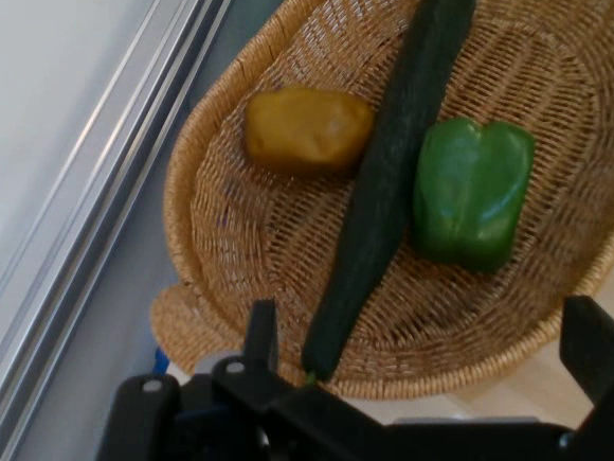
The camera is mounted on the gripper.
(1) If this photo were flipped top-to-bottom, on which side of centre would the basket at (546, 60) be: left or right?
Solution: right
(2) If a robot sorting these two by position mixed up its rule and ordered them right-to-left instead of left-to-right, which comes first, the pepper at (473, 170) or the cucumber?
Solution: the pepper
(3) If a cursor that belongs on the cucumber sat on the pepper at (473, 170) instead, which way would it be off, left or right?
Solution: right
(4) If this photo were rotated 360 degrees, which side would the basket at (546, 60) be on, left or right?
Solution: right
